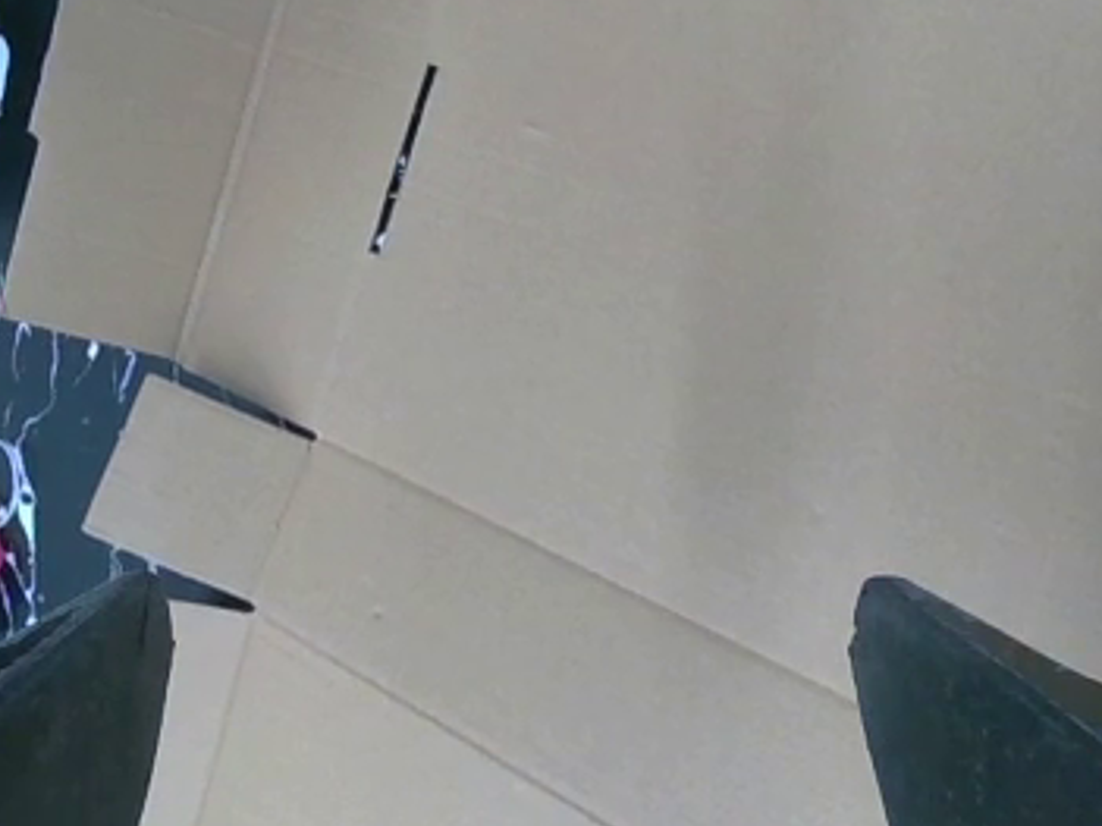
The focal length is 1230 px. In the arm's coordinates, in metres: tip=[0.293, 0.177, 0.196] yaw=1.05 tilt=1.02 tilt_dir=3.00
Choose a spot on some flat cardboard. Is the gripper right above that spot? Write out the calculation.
Flat cardboard: at (824, 177)
Spot straight below the gripper: (887, 543)
Gap right in the picture ≈ -0.013 m
Gap up in the picture ≈ 0.092 m
Picture right, in the arm's axes = (cos(yaw), sin(yaw)) = (cos(1.05), sin(1.05)) = (0.498, 0.867)
Picture up, in the arm's axes = (-sin(yaw), cos(yaw)) = (-0.867, 0.498)
Move = gap right * picture right + gap up * picture up = -0.013 * (0.498, 0.867) + 0.092 * (-0.867, 0.498) = (-0.086, 0.035) m
New position = tip + move = (0.293, 0.177) + (-0.086, 0.035) = (0.207, 0.212) m
Length of the move = sqrt((-0.086)^2 + 0.035^2) = 0.093 m
Lined up (within 0.02 m)? 0.093 >= 0.02, so no
